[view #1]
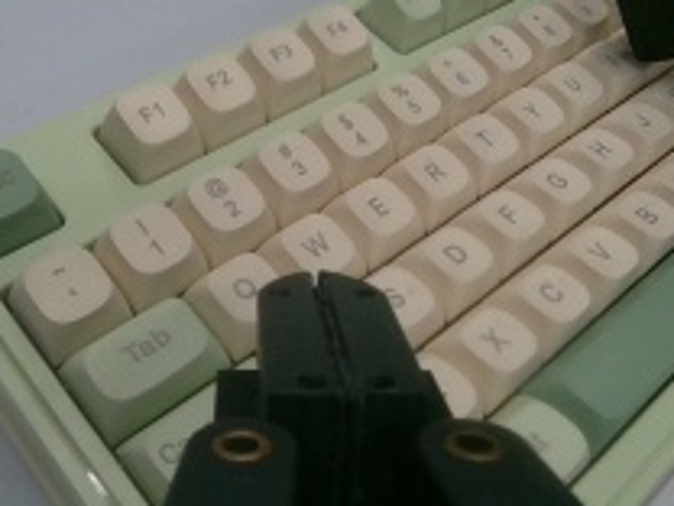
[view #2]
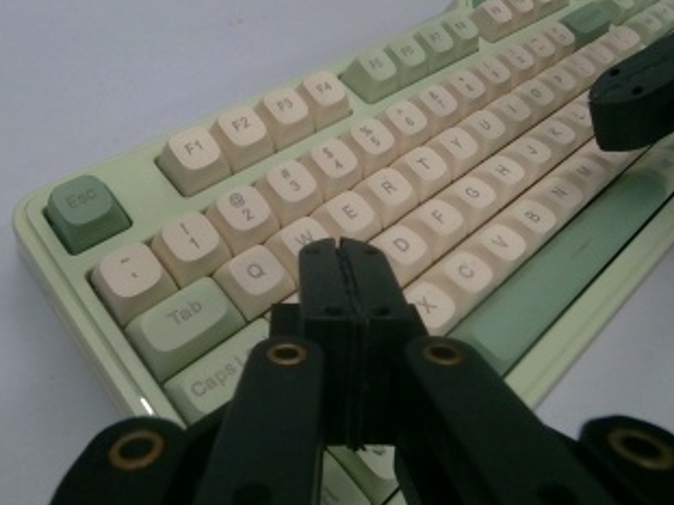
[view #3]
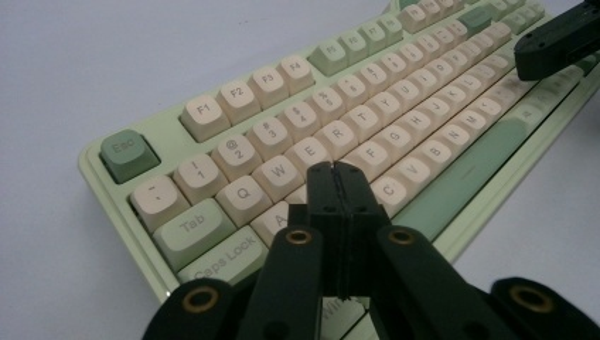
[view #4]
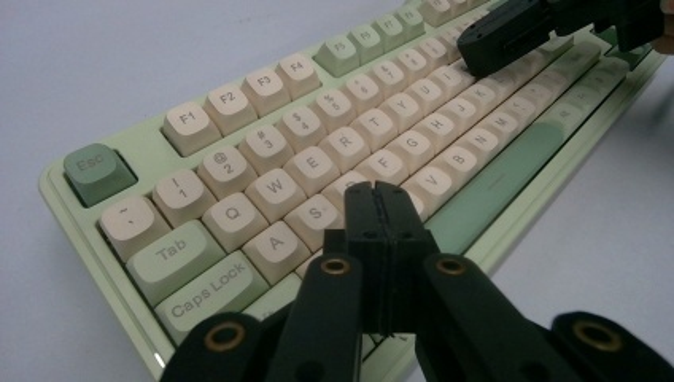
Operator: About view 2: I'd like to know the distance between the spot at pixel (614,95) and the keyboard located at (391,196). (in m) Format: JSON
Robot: {"estimate_m": 0.075}
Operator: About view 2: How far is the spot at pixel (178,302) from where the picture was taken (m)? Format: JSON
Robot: {"estimate_m": 0.122}
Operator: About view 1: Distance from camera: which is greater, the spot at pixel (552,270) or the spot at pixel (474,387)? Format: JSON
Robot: {"estimate": "spot at pixel (552,270)"}
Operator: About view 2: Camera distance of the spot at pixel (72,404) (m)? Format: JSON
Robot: {"estimate_m": 0.131}
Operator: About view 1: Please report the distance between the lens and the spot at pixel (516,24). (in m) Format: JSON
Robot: {"estimate_m": 0.208}
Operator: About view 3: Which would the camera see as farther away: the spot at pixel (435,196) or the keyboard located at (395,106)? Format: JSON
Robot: {"estimate": "keyboard located at (395,106)"}
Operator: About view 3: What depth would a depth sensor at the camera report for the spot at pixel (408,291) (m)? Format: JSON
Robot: {"estimate_m": 0.052}
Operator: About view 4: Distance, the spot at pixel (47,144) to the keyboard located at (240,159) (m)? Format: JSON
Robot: {"estimate_m": 0.117}
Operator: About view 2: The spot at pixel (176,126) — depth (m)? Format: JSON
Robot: {"estimate_m": 0.205}
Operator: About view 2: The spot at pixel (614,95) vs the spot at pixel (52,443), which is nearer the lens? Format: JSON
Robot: {"estimate": "spot at pixel (52,443)"}
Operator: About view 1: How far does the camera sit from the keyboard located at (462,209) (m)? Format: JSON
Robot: {"estimate_m": 0.170}
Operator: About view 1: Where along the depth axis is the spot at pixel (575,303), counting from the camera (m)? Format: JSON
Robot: {"estimate_m": 0.153}
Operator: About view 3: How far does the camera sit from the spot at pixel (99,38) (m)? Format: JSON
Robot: {"estimate_m": 0.228}
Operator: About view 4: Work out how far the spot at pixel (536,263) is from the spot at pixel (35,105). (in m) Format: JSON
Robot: {"estimate_m": 0.271}
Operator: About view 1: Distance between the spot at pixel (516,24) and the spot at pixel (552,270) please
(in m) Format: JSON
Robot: {"estimate_m": 0.084}
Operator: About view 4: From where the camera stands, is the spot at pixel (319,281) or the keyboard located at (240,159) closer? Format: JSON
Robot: {"estimate": "spot at pixel (319,281)"}
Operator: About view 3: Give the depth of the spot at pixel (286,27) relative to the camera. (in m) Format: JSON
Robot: {"estimate_m": 0.260}
